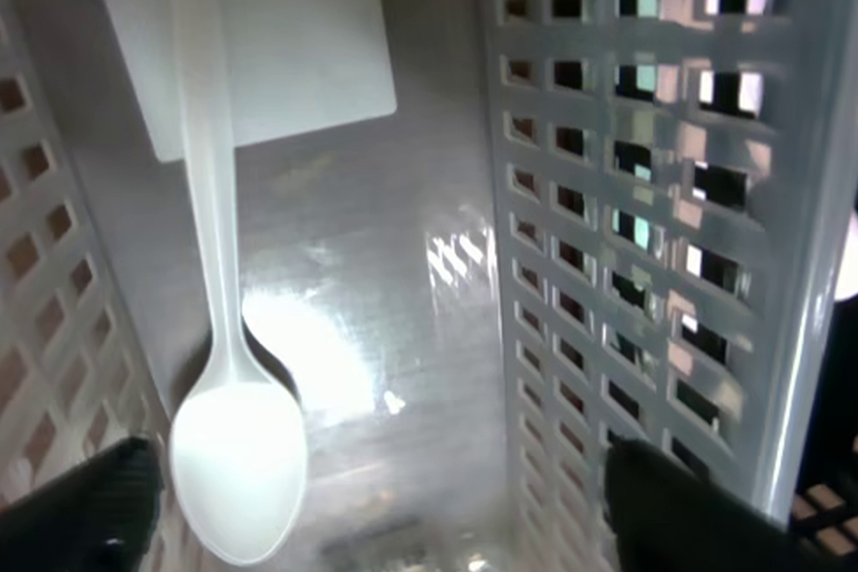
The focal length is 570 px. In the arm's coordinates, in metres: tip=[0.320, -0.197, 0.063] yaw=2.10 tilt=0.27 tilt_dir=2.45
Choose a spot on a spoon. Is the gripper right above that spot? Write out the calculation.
Spoon: at (237, 436)
Spot straight below the gripper: (309, 300)
Offset right in the image ≈ -0.023 m
Offset up in the image ≈ -0.041 m
Image right, in the arm's axes = (cos(yaw), sin(yaw)) = (cos(2.10), sin(2.10)) = (-0.505, 0.863)
Image up, in the arm's axes = (-sin(yaw), cos(yaw)) = (-0.863, -0.505)
Move = offset right · image right + offset up · image up = -0.023 · (-0.505, 0.863) + (-0.041) · (-0.863, -0.505) = (0.047, 0.001) m
New position = tip + move = (0.320, -0.197) + (0.047, 0.001) = (0.367, -0.196) m
Distance to move = √(0.047² + 0.001²) = 0.047 m
Lined up (within 0.02 m)? 0.047 ≥ 0.02, so no
